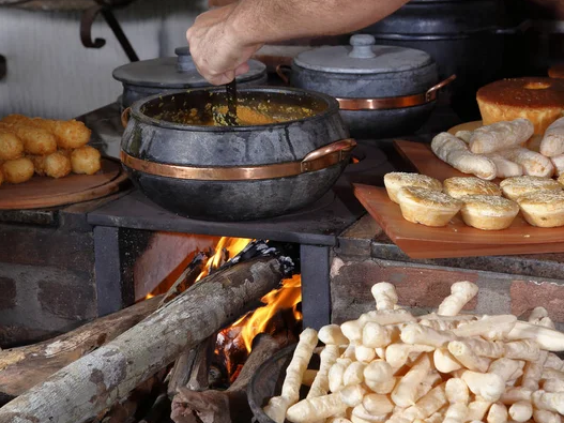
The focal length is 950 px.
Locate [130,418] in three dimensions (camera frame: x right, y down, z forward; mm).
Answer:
(-425, 578, 2668)

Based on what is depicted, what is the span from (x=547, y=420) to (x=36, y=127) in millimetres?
2104

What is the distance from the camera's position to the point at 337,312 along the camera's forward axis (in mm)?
2703

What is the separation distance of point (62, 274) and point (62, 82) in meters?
2.90

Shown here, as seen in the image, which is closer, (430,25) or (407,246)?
(407,246)

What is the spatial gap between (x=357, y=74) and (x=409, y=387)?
1775mm

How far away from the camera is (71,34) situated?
18.2 feet

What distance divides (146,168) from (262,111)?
56 cm

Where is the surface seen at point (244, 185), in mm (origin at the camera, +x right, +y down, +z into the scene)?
(-106, -72, 2686)

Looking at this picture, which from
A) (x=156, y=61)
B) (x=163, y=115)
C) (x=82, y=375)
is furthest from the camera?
(x=156, y=61)

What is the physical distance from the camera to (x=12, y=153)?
3.16m

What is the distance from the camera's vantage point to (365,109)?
3.44 metres

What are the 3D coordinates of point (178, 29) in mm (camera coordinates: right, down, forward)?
(-560, -981, 5135)

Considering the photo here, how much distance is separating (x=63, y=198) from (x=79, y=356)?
0.63m

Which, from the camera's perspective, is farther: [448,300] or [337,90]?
[337,90]

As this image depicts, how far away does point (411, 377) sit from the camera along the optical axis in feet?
6.07

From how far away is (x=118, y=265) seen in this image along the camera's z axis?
2.95 metres

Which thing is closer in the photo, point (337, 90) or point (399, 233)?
point (399, 233)

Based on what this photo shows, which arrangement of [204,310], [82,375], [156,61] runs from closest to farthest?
[82,375], [204,310], [156,61]

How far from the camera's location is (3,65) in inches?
229

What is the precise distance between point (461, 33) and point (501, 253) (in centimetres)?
164

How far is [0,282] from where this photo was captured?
3158mm

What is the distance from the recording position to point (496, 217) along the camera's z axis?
8.07 feet
